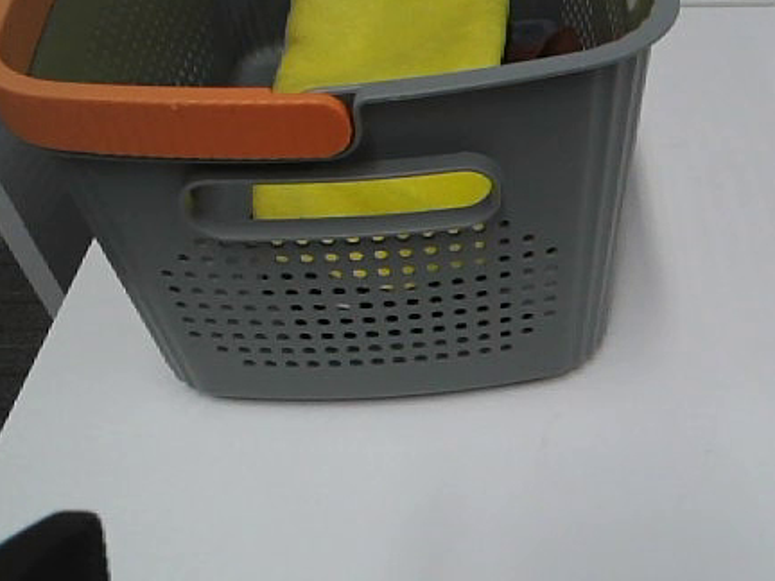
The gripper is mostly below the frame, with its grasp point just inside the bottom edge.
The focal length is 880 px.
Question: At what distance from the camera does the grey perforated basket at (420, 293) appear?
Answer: roughly 37.0 cm

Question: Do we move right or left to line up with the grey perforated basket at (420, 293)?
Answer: left

